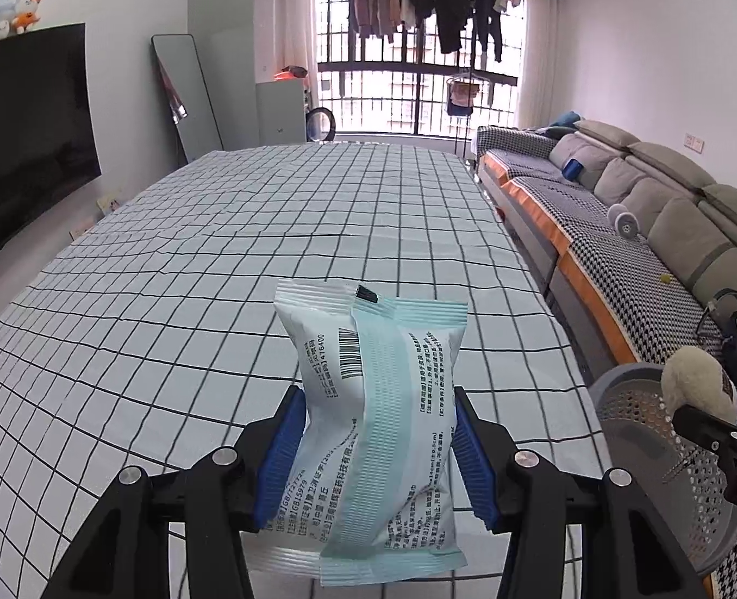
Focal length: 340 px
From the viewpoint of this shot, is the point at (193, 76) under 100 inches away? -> Yes
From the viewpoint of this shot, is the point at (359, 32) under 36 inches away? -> No
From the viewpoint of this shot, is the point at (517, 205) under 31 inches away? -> No
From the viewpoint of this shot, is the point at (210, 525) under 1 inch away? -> No
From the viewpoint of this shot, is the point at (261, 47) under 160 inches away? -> Yes
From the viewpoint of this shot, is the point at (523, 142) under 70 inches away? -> No
